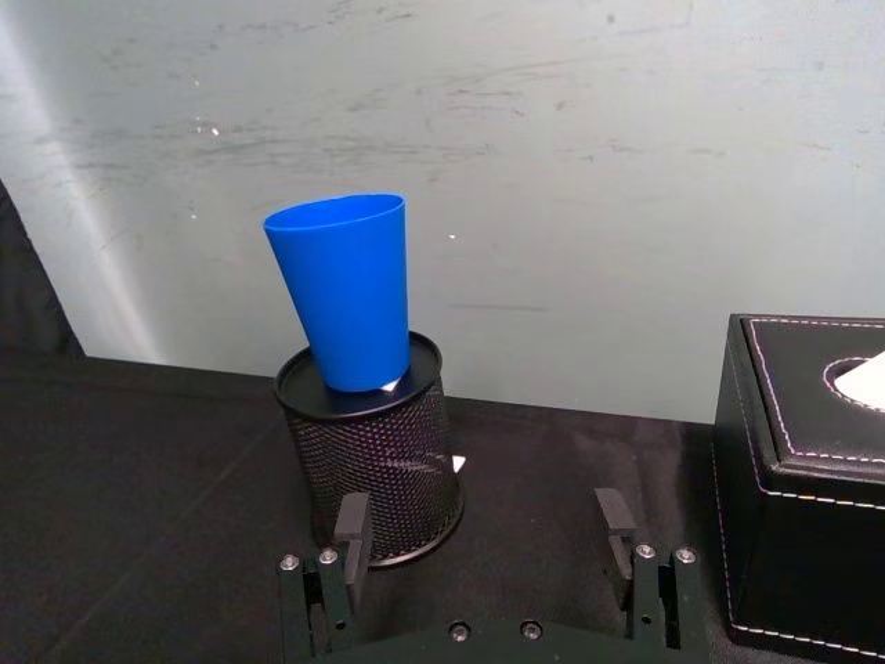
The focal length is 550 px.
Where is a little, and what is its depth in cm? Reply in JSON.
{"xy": [347, 292], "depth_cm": 22.7}
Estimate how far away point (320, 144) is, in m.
0.664
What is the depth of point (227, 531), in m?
0.316
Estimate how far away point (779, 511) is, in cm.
18.8
